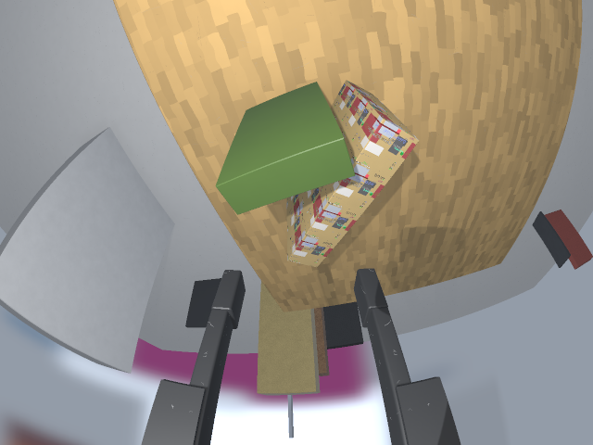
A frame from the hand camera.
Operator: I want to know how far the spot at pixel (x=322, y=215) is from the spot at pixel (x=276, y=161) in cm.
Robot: 12.4
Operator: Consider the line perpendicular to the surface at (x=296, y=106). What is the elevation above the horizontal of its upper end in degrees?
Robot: 0
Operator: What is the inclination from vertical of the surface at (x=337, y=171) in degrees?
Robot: 90
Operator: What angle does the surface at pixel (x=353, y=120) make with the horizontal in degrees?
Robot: 90
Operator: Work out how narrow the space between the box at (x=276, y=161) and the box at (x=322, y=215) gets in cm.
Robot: 1.2
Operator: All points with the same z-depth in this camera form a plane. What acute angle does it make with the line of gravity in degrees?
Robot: 44
